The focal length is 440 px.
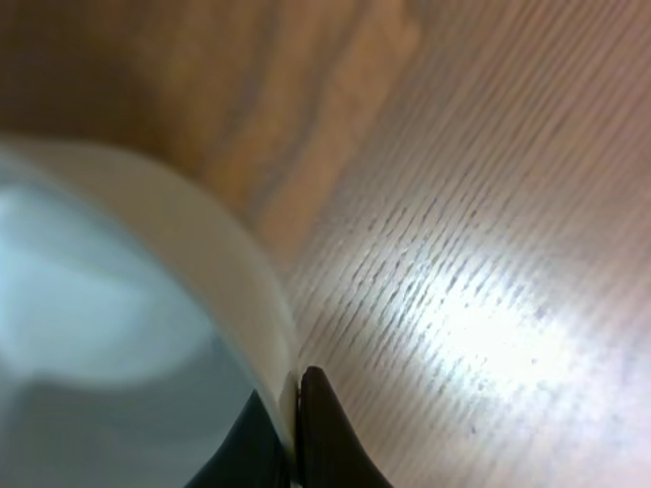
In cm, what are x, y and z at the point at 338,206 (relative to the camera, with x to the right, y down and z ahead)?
(0.4, -1.3, 15.5)

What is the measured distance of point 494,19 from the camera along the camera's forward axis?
13.9 centimetres

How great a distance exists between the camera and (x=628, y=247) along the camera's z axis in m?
0.173

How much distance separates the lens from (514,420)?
0.645 feet

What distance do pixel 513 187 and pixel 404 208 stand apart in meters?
0.039

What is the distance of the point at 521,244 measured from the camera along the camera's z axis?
0.550ft

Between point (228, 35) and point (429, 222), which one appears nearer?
point (228, 35)

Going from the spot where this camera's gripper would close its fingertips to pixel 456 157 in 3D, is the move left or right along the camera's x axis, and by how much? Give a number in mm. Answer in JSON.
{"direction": "right", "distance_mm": 52}

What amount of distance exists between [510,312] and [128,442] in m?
0.146

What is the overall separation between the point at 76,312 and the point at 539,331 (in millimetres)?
173

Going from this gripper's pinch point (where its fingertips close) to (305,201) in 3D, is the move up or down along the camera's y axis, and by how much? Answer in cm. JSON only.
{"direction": "up", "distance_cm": 4.9}

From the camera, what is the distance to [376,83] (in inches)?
5.59

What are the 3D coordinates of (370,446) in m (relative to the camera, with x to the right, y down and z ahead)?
(0.019, 0.088, 0.194)

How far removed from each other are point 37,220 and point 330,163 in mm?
96

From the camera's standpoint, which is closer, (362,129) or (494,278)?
(362,129)

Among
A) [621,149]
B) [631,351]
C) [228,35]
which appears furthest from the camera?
[631,351]

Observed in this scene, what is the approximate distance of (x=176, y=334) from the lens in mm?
146

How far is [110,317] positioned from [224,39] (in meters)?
0.098

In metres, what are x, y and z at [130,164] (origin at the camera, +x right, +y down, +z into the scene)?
(-0.064, -0.026, 0.140)

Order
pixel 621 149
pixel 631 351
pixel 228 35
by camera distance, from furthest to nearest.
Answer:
1. pixel 631 351
2. pixel 621 149
3. pixel 228 35

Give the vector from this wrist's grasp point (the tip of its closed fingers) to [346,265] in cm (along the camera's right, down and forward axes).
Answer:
(1.6, -2.7, 6.8)

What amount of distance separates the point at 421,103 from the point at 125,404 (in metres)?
0.141

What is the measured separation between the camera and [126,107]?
0.135 meters

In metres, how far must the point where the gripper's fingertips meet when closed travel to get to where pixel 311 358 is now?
0.081

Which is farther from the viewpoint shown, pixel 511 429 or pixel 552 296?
pixel 511 429

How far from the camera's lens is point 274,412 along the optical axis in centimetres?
7.0

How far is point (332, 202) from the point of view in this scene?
0.154 m
